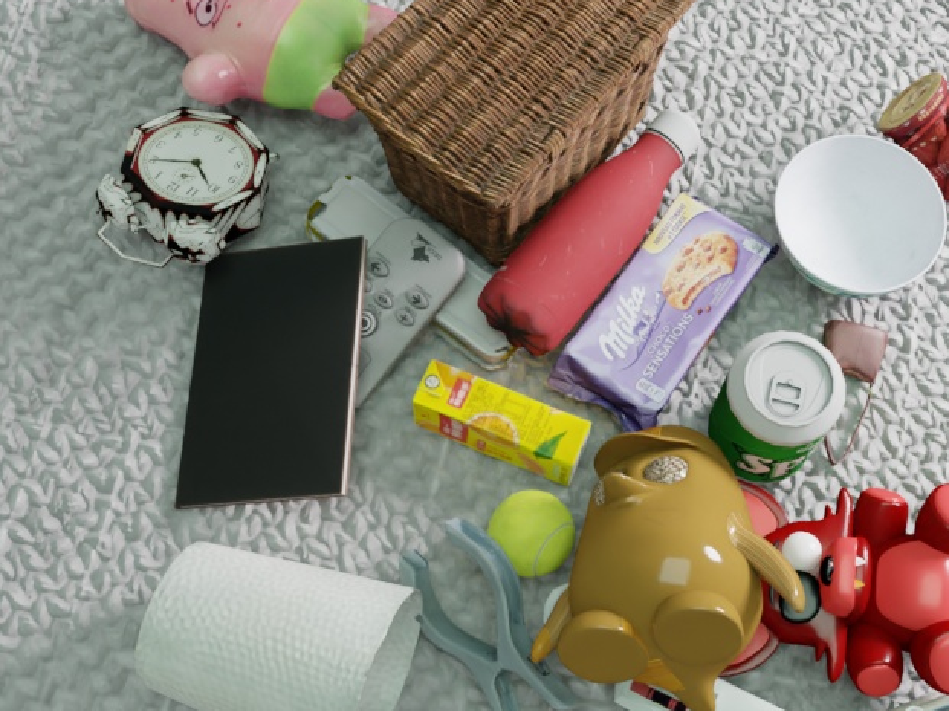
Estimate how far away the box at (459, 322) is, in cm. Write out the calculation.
Edge pixels: (314, 201), (513, 350)
Real span parallel to the image plane ≈ 20.3 cm
Span in the image = √((513 − 314)² + (350 − 201)²) = 249 px
Focal length ≈ 1400 px
Depth = focal length × real span / span in the image = 1400 × 20.3 / 249 = 114.1 cm
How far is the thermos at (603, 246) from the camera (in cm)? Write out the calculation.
Edge pixels: (688, 116), (505, 337)
Real span parallel to the image plane ≈ 23.0 cm
Span in the image = √((688 − 505)² + (337 − 116)²) = 287 px
Depth = focal length × real span / span in the image = 1400 × 23.0 / 287 = 112.2 cm
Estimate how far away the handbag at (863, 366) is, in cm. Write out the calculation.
Edge pixels: (867, 325), (829, 463)
Real span parallel to the image plane ≈ 11.8 cm
Span in the image = √((867 − 829)² + (463 − 325)²) = 143 px
Depth = focal length × real span / span in the image = 1400 × 11.8 / 143 = 115.5 cm
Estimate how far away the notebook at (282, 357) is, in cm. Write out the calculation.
Edge pixels: (284, 245), (261, 501)
Real span parallel to the image plane ≈ 19.9 cm
Span in the image = √((284 − 261)² + (501 − 245)²) = 257 px
Depth = focal length × real span / span in the image = 1400 × 19.9 / 257 = 108.4 cm
